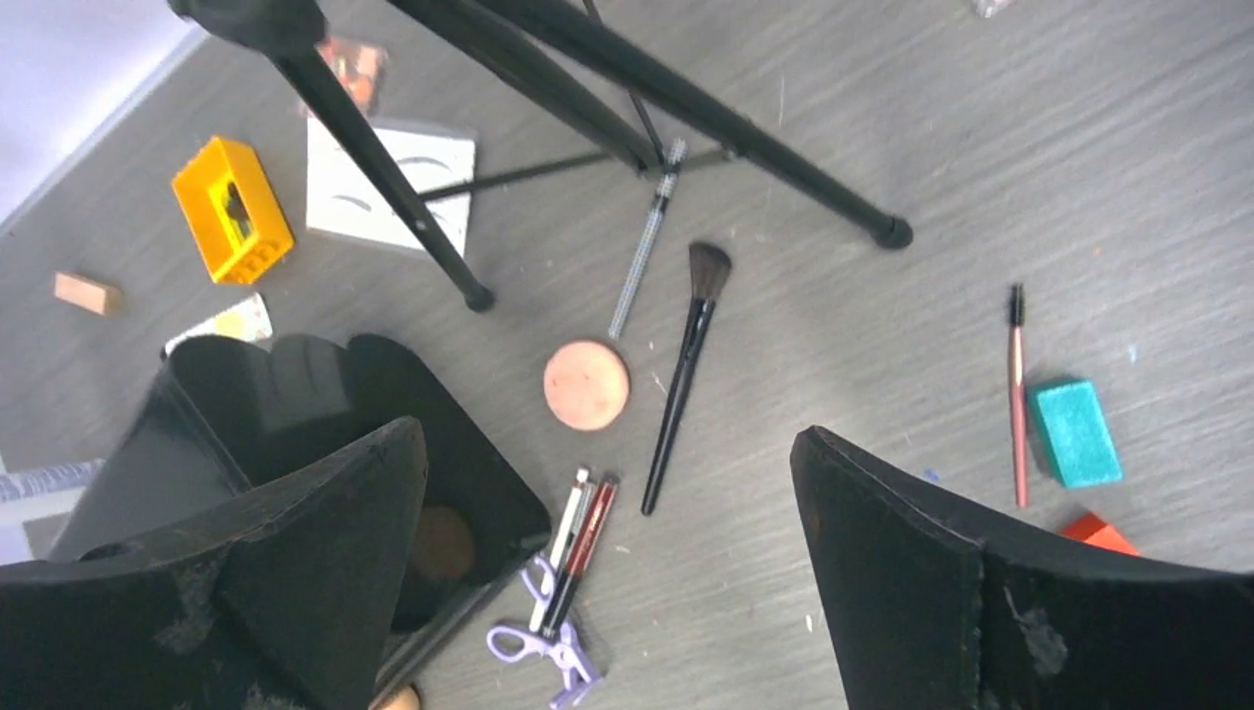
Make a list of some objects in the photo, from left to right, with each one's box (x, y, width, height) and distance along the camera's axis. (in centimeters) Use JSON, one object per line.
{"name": "small wooden block", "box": [55, 272, 66, 43], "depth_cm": 59.4}
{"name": "white paper card", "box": [164, 294, 110, 61], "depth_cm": 53.5}
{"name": "yellow plastic crate", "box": [172, 136, 121, 148], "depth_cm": 52.7}
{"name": "white paper card", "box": [306, 117, 169, 139], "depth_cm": 49.5}
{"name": "purple scissors", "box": [487, 555, 115, 155], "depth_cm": 46.0}
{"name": "dark red pen", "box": [540, 475, 80, 164], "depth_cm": 41.8}
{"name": "black makeup brush", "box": [642, 243, 90, 273], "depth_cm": 38.7}
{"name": "teal block", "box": [1028, 380, 94, 108], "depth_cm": 30.9}

